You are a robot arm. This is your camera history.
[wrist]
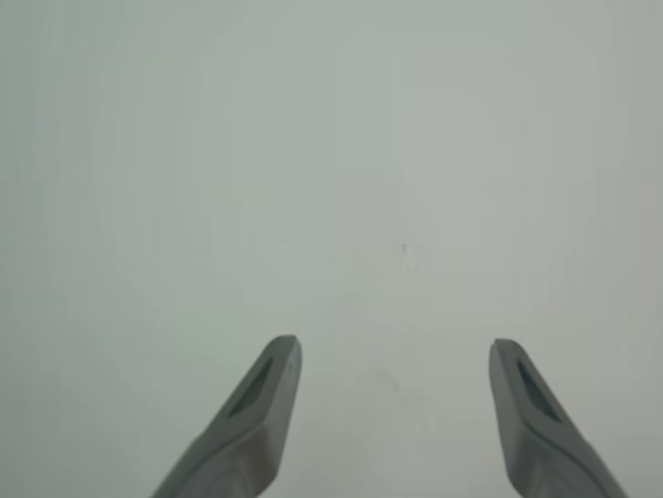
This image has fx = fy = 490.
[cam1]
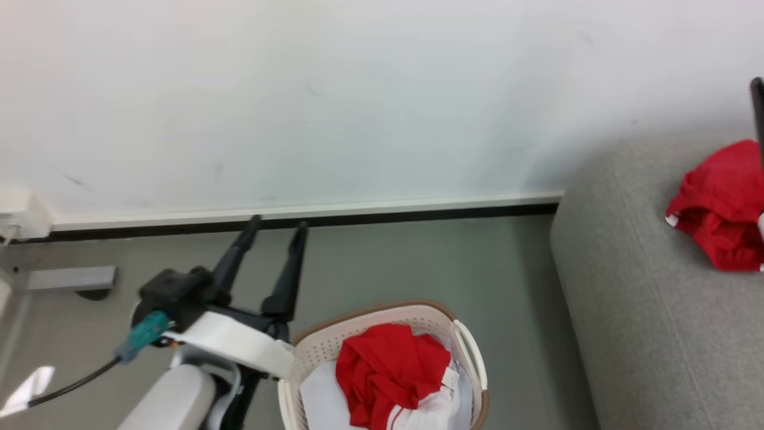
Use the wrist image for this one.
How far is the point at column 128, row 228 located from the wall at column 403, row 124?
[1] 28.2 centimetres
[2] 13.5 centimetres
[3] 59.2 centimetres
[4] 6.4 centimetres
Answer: [1]
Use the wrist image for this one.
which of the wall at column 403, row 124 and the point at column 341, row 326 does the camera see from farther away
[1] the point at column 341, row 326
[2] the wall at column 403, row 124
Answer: [1]
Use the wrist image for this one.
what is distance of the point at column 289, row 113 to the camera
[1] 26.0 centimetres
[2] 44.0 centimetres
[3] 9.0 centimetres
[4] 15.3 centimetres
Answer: [2]
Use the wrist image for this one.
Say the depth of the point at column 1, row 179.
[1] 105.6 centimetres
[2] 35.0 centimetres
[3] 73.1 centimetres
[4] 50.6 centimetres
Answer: [4]
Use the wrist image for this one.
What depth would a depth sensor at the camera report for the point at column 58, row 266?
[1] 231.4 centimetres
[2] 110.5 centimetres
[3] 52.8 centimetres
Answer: [3]
